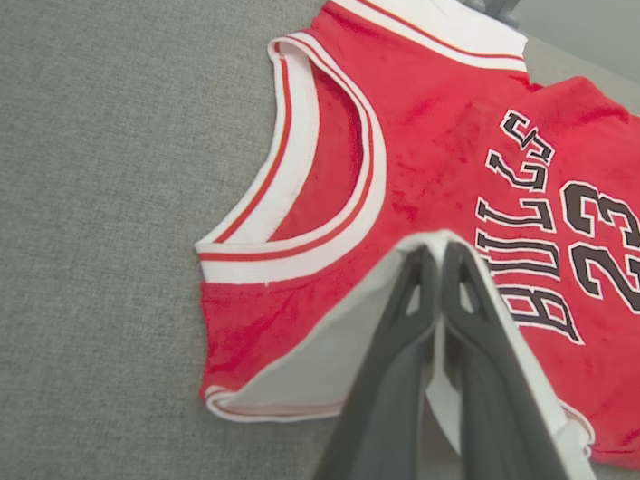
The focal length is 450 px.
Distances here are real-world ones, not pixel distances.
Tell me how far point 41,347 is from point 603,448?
0.873 feet

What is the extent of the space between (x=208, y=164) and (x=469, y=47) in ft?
0.72

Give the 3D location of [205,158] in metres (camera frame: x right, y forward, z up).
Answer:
(-0.055, 0.234, 0.040)

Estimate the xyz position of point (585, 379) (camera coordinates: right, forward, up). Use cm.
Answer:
(15.0, 22.8, -8.1)

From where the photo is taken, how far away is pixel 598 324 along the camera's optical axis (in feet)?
0.81

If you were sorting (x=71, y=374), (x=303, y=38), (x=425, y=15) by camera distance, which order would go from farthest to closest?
(x=425, y=15) → (x=303, y=38) → (x=71, y=374)

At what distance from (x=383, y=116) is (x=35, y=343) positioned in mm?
201

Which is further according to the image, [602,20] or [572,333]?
[602,20]

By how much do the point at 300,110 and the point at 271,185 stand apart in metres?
0.06

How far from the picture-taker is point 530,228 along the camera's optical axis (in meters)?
0.26

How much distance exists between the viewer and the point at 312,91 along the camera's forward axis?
0.27m

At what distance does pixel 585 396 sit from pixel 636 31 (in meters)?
0.73

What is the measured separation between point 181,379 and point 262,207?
8.5 cm

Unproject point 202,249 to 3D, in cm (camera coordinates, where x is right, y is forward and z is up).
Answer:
(-5.1, 21.3, -0.4)

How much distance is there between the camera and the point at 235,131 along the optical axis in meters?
0.24

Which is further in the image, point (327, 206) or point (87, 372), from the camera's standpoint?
point (327, 206)

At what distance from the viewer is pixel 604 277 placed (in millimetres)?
263

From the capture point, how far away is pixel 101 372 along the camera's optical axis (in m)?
0.19

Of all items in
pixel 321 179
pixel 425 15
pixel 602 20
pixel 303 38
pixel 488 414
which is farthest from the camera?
pixel 602 20

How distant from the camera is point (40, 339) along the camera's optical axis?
0.614 ft

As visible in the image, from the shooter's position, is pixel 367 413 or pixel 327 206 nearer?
pixel 367 413

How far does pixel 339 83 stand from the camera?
10.40 inches

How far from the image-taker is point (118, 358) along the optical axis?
19.0 cm
